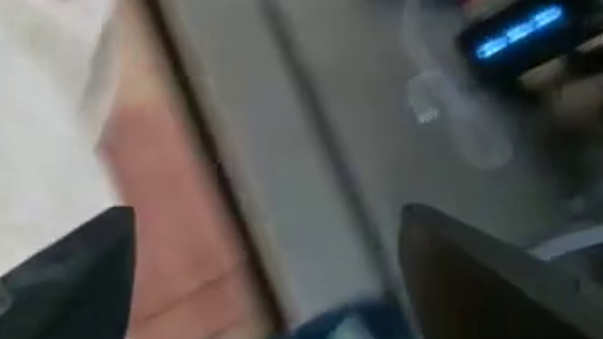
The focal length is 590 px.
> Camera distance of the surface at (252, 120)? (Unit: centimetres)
~171.0 centimetres
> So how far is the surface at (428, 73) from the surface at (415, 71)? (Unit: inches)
~3.6 inches
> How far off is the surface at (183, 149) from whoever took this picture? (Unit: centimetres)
~50.4 centimetres
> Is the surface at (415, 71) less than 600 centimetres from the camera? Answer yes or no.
yes
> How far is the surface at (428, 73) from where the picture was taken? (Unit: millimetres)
~2552 millimetres
